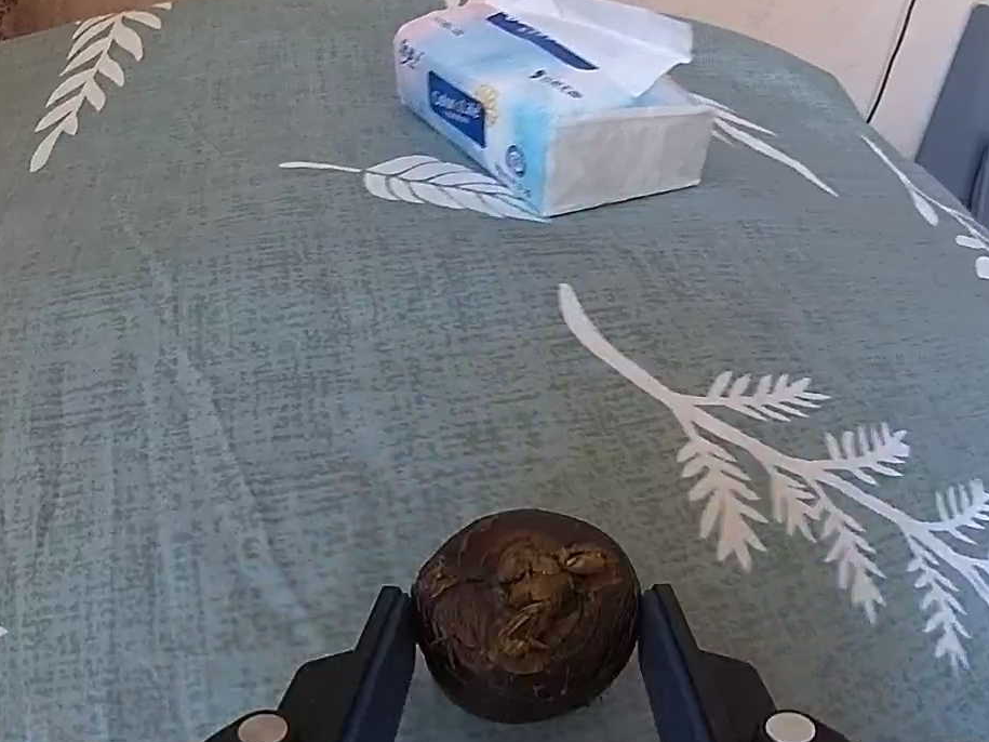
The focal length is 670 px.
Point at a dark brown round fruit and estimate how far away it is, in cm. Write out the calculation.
Pixel: (530, 599)
Opposite edges: (418, 631), (637, 598)
Span in pixels = √((637 - 418)² + (631 - 598)²) = 221 px
Actual span ≈ 3.9 cm
Depth = focal length × actual span / span in pixels = 670 × 3.9 / 221 = 11.8 cm
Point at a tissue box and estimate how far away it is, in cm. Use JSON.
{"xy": [560, 131], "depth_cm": 21.8}
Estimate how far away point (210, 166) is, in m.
0.24
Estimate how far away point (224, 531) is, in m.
0.15
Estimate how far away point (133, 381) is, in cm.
16.8
